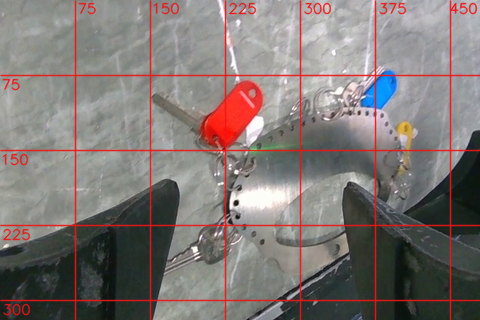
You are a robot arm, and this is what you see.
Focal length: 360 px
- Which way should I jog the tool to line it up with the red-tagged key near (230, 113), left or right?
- Left
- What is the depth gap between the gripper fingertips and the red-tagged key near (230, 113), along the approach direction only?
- Roughly 2.7 inches
